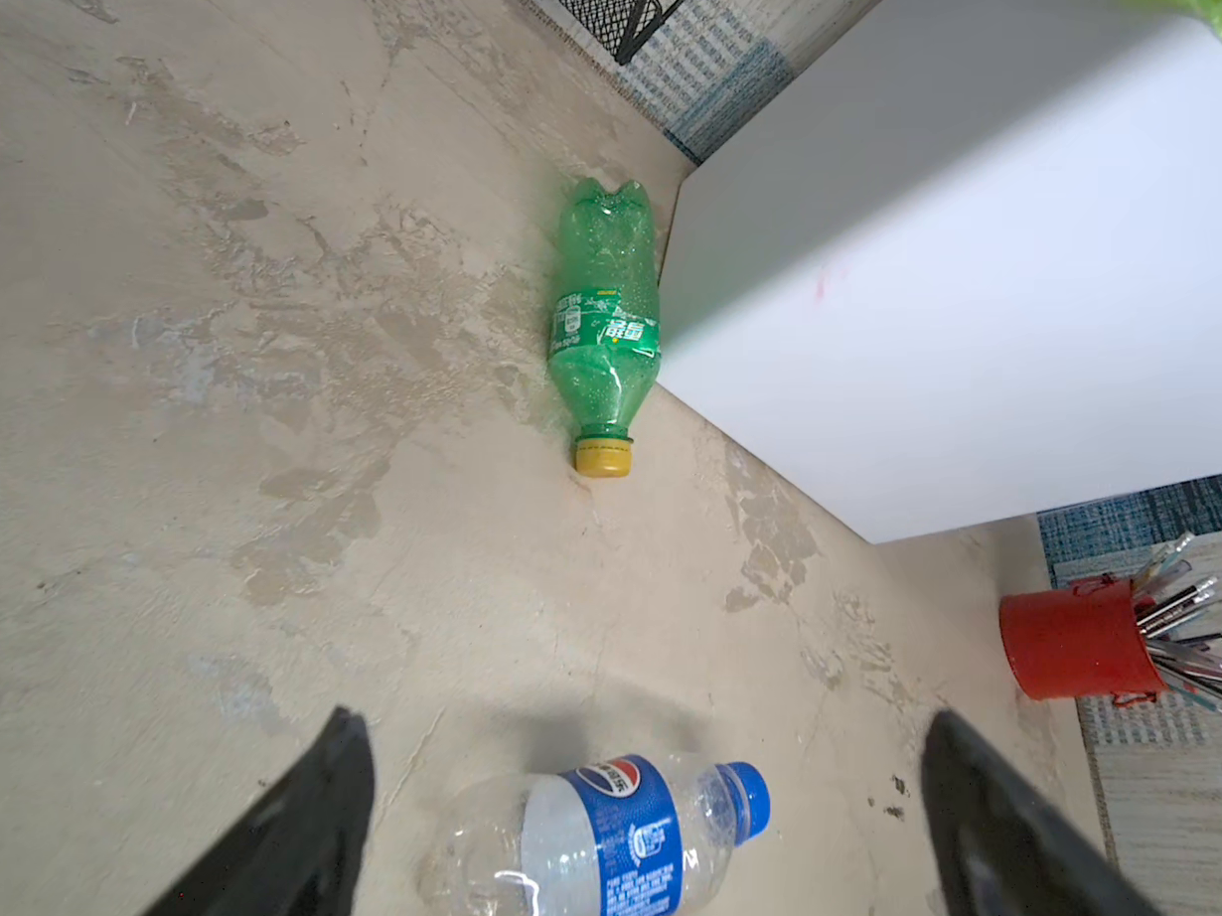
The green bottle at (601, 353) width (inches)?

2.3

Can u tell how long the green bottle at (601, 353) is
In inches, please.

6.0

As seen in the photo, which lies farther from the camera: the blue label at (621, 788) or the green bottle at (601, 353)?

green bottle

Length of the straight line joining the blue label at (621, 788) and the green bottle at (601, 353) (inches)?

7.4

